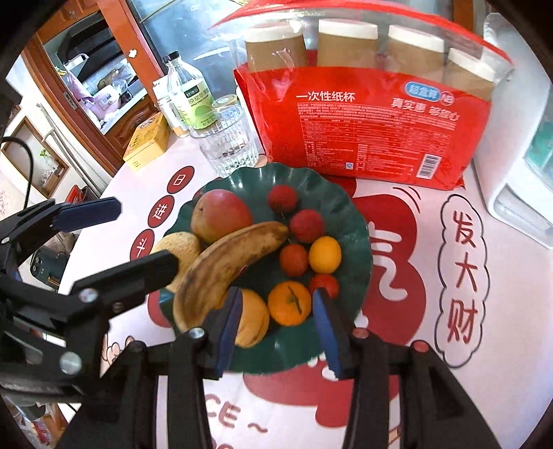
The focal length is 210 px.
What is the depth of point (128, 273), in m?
0.069
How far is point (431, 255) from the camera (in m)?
0.189
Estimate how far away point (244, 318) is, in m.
0.155
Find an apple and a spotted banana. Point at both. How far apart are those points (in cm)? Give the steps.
Apple: pixel (221, 213), depth ≈ 19.7 cm
Spotted banana: pixel (228, 266), depth ≈ 16.5 cm
Gap in the image plane ≈ 4.8 cm
Depth gap = 19.7 - 16.5 = 3.2 cm
Straight-line distance = sqrt(gap in the image plane^2 + depth gap^2) = sqrt(4.8^2 + 3.2^2) = 5.8 cm
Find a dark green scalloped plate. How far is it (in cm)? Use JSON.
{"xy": [356, 221], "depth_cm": 20.1}
